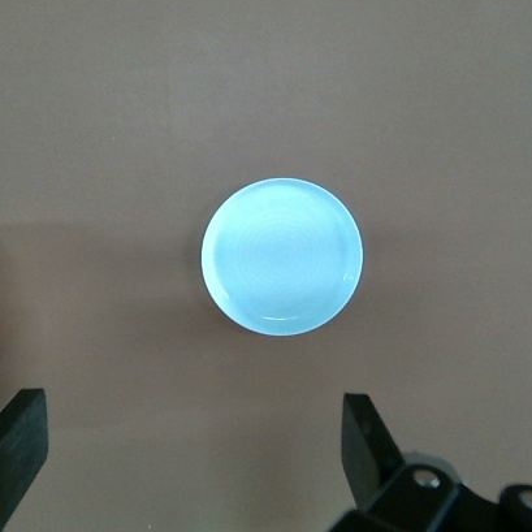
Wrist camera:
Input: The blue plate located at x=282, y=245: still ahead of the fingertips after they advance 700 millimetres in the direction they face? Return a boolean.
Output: false
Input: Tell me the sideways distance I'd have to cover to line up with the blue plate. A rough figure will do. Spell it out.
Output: seventy-four millimetres to the right
